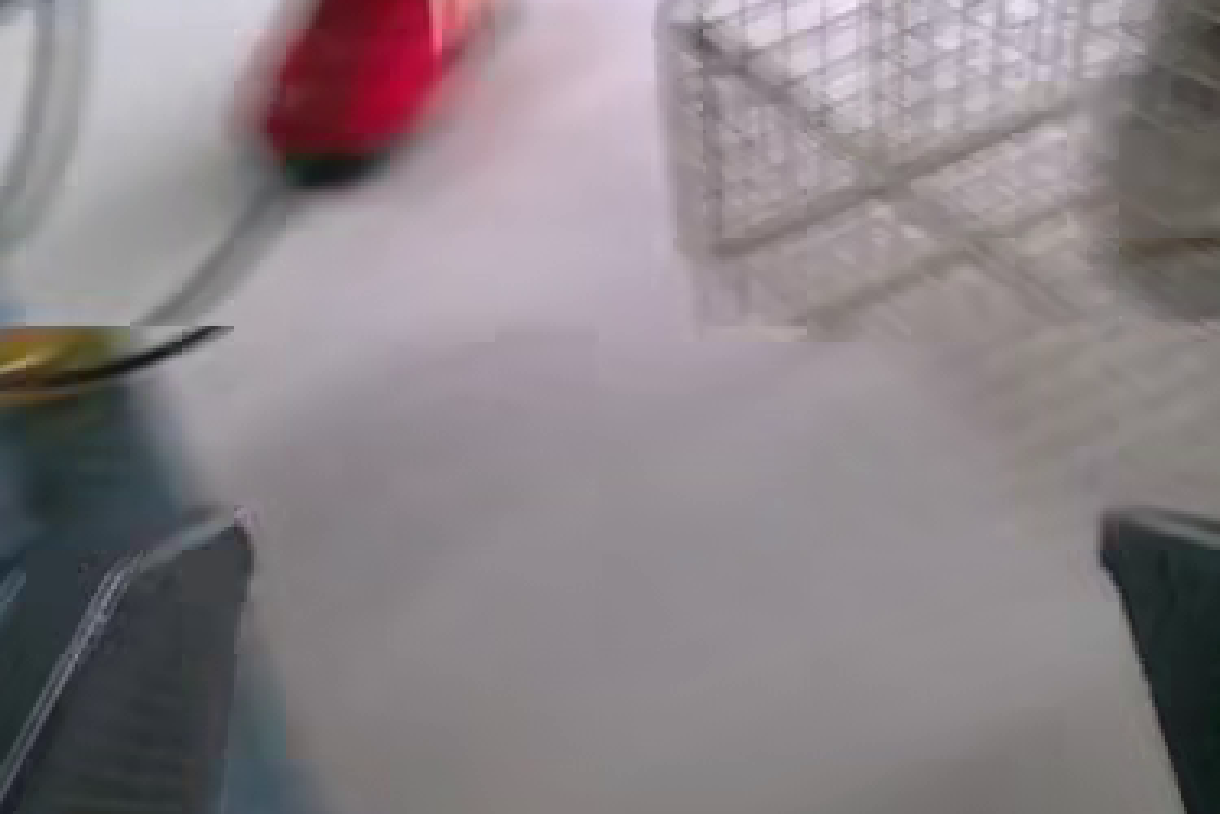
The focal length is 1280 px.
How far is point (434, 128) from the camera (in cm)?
49.0
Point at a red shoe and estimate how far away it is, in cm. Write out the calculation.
Location: (408, 1)
Edge pixels: (314, 8), (446, 77)
Size in the image = √((446 − 314)² + (77 − 8)²) = 149 px
Physical size ≈ 5.8 cm
Depth = focal length × physical size ÷ size in the image = 1280 × 5.8 ÷ 149 = 49.8 cm
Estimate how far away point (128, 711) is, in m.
0.07
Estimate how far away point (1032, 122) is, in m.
0.39
